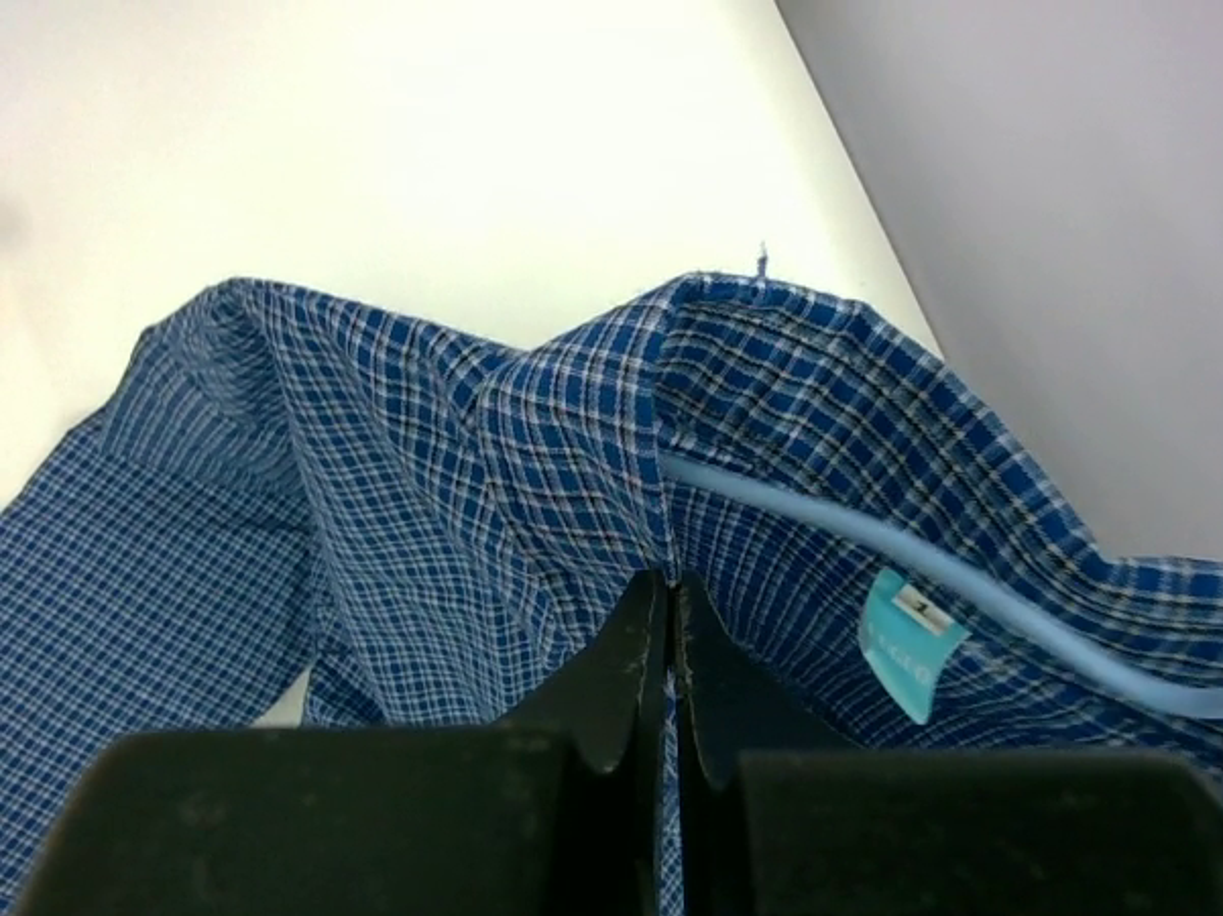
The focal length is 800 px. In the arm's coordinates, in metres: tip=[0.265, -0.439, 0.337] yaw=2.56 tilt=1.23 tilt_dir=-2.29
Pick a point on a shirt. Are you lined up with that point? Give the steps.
Shirt: pixel (277, 540)
Spot straight below the gripper: (452, 705)
Gap right in the image ≈ -0.098 m
Gap up in the image ≈ 0.080 m
Image right, in the arm's axes = (cos(yaw), sin(yaw)) = (cos(2.56), sin(2.56)) = (-0.836, 0.549)
Image up, in the arm's axes = (-sin(yaw), cos(yaw)) = (-0.549, -0.836)
Move = gap right × image right + gap up × image up = -0.098 × (-0.836, 0.549) + 0.080 × (-0.549, -0.836) = (0.038, -0.121) m
Target = tip + move = (0.265, -0.439) + (0.038, -0.121) = (0.303, -0.560) m
Length of the move = √(0.038² + (-0.121)²) = 0.127 m
Lined up (within 0.02 m)? 0.127 ≥ 0.02, so no
